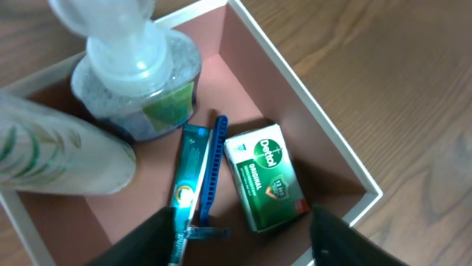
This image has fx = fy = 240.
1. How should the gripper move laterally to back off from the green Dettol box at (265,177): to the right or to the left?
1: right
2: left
2
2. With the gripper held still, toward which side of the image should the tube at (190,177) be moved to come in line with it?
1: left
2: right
2
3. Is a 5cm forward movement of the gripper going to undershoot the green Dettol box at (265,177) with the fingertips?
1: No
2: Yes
2
